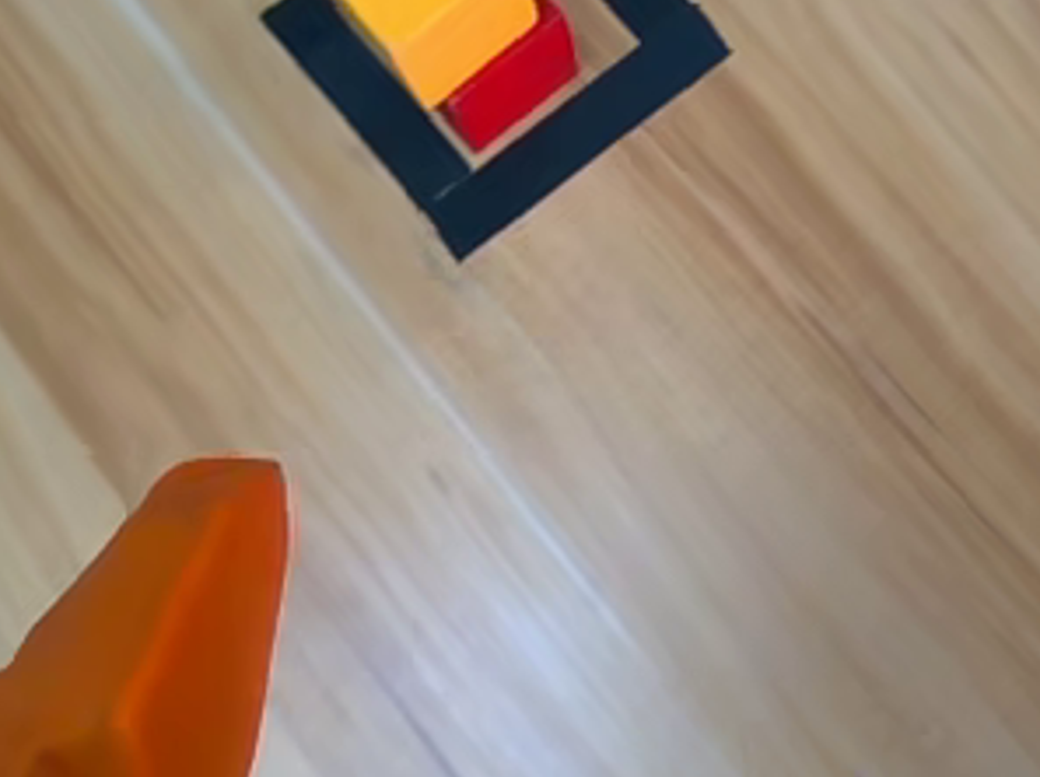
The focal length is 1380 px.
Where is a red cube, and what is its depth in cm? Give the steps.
Position in the image: (534, 68)
Endpoints: (467, 145), (564, 17)
Size in pixels = sqrt((564 - 467)^2 + (145 - 17)^2) = 161 px
True size: about 4.7 cm
Distance = focal length * true size / size in pixels = 1380 * 4.7 / 161 = 40.3 cm
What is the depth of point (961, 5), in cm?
40.3
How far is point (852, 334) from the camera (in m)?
0.390
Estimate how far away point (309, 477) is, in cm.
39.4
